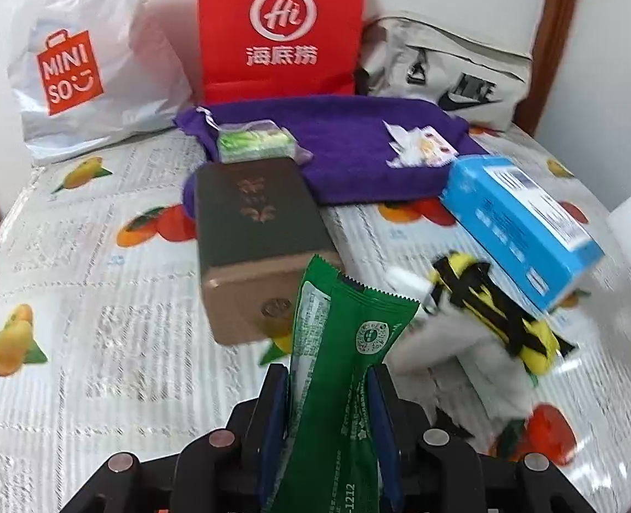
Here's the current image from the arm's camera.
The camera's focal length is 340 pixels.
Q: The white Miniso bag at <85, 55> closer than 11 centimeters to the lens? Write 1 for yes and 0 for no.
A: 0
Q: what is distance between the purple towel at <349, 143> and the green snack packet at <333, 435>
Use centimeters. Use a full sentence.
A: Taking depth into account, the purple towel at <349, 143> and the green snack packet at <333, 435> are 37.3 centimeters apart.
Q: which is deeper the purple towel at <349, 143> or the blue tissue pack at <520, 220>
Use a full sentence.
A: In this photo, of the purple towel at <349, 143> and the blue tissue pack at <520, 220>, the more distant one is the purple towel.
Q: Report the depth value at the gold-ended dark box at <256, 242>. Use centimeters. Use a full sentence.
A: The camera sees the gold-ended dark box at <256, 242> at a depth of 18.6 centimeters.
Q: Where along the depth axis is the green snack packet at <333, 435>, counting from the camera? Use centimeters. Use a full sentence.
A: The picture puts the green snack packet at <333, 435> at a depth of 9.7 centimeters.
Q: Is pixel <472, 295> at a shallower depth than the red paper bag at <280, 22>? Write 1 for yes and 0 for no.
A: 1
